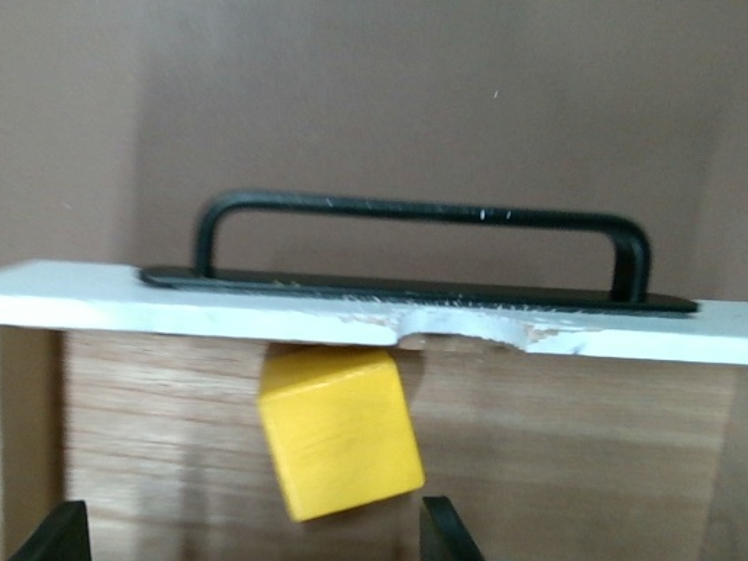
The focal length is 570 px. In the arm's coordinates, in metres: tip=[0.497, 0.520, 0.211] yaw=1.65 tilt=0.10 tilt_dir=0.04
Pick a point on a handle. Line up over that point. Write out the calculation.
Handle: at (632, 245)
Going straight down, the gripper lands at: (260, 450)
Offset right in the picture ≈ 0.136 m
Offset up in the picture ≈ 0.067 m
Picture right, in the arm's axes = (cos(yaw), sin(yaw)) = (cos(1.65), sin(1.65)) = (-0.079, 0.997)
Picture up, in the arm's axes = (-sin(yaw), cos(yaw)) = (-0.997, -0.079)
Move = offset right × picture right + offset up × picture up = 0.136 × (-0.079, 0.997) + 0.067 × (-0.997, -0.079) = (-0.078, 0.130) m
Target = tip + move = (0.497, 0.520) + (-0.078, 0.130) = (0.419, 0.650) m
Distance to move = √((-0.078)² + 0.130²) = 0.152 m
Lined up to begin with (within 0.02 m)? 0.152 ≥ 0.02, so no
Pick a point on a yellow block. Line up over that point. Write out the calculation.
Yellow block: at (332, 401)
Going straight down, the gripper lands at: (260, 450)
Offset right in the picture ≈ 0.026 m
Offset up in the picture ≈ 0.018 m
Picture right, in the arm's axes = (cos(yaw), sin(yaw)) = (cos(1.65), sin(1.65)) = (-0.079, 0.997)
Picture up, in the arm's axes = (-sin(yaw), cos(yaw)) = (-0.997, -0.079)
Move = offset right × picture right + offset up × picture up = 0.026 × (-0.079, 0.997) + 0.018 × (-0.997, -0.079) = (-0.020, 0.024) m
Target = tip + move = (0.497, 0.520) + (-0.020, 0.024) = (0.477, 0.544) m
Distance to move = √((-0.020)² + 0.024²) = 0.031 m
Lined up to begin with (within 0.02 m)? 0.031 ≥ 0.02, so no
